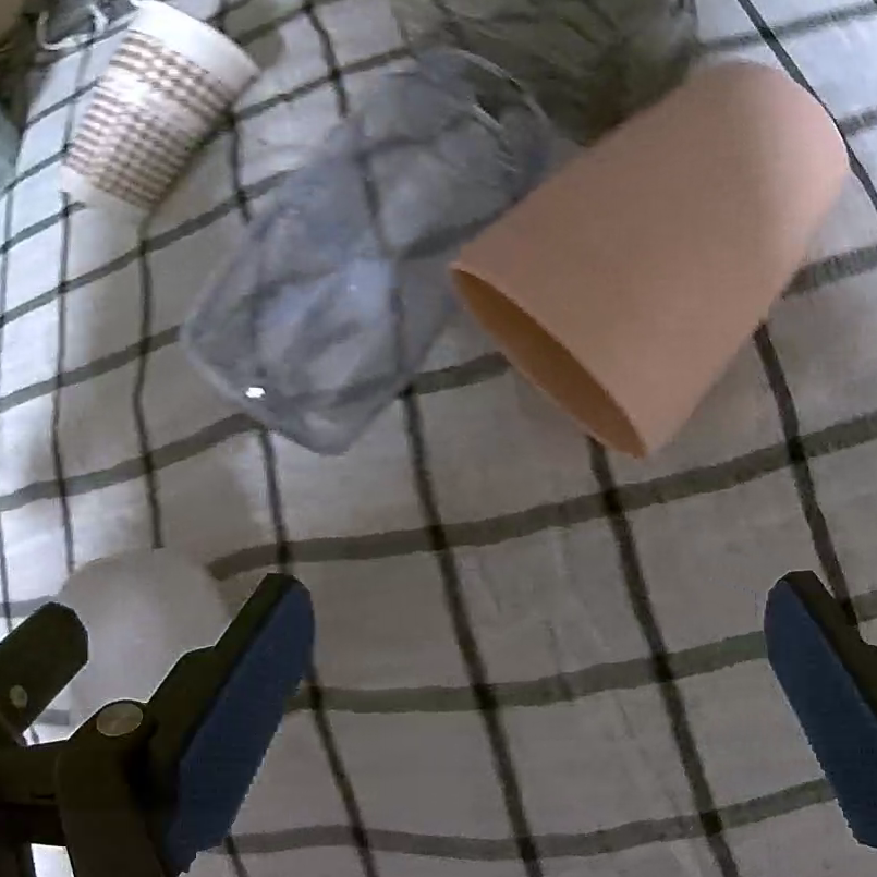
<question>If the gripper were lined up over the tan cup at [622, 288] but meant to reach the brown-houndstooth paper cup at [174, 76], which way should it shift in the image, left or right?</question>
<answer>Left.</answer>
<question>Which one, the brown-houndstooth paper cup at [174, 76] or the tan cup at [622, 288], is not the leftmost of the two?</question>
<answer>The tan cup.</answer>
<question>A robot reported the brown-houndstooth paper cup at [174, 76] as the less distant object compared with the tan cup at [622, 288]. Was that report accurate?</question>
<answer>No.</answer>
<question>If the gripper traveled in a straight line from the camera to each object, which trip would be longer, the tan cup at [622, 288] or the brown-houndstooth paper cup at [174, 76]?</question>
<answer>The brown-houndstooth paper cup.</answer>
